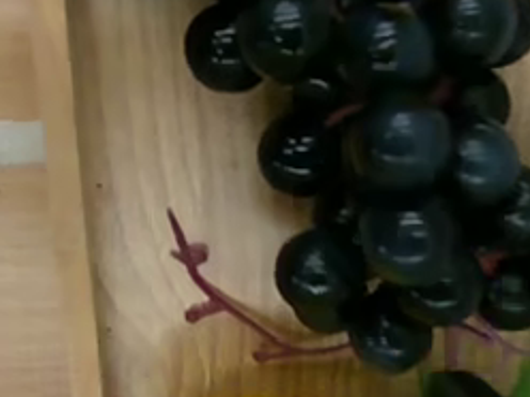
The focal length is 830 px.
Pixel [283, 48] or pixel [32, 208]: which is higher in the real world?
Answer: pixel [283, 48]
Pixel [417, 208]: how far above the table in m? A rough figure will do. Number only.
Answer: 0.06
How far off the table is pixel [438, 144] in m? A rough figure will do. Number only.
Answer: 0.06
